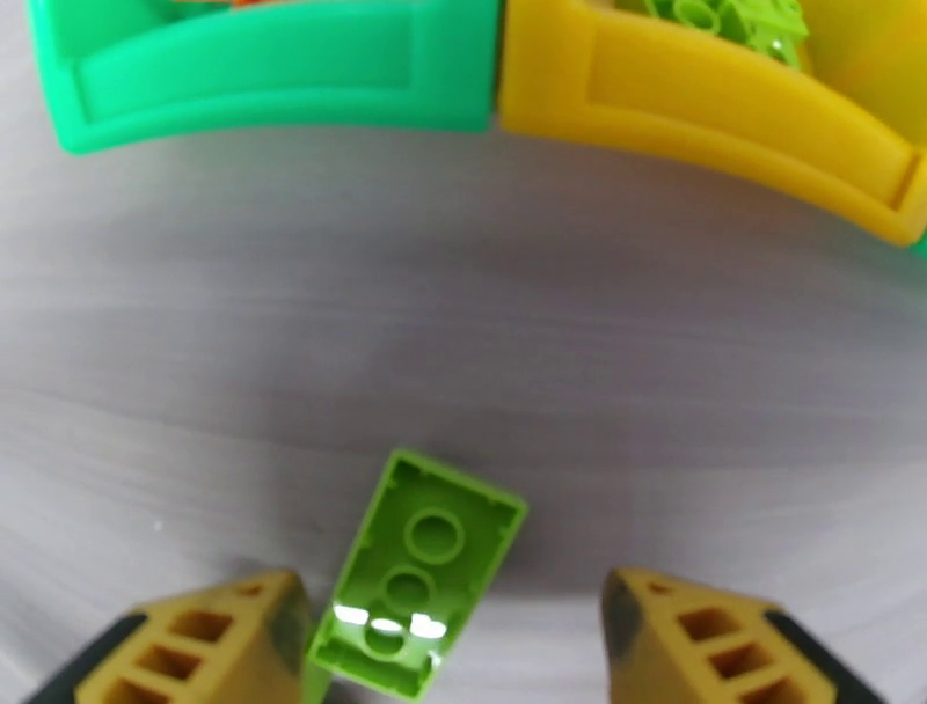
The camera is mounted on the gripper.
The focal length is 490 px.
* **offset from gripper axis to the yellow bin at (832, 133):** 0.08 meters to the right, 0.10 meters up
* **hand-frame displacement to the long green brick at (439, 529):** 0.01 meters to the left, 0.00 meters up, 0.02 meters forward
